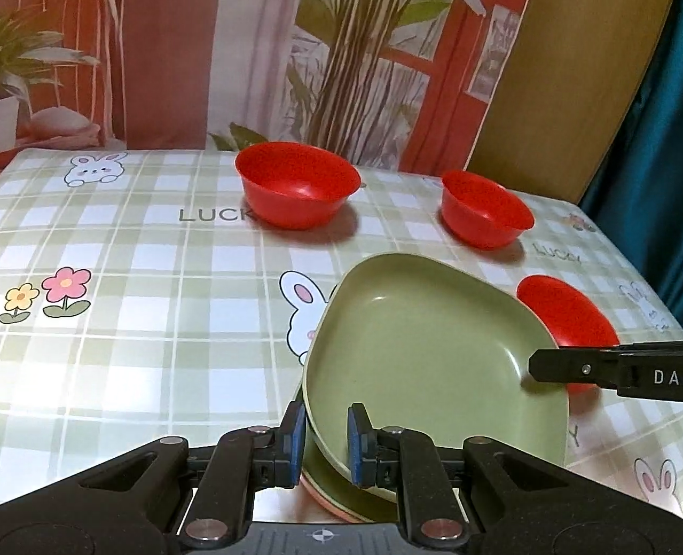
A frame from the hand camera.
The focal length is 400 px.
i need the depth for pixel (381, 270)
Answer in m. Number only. 0.221
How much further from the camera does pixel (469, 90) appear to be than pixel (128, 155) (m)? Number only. 0.094
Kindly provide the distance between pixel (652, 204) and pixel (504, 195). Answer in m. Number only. 0.398
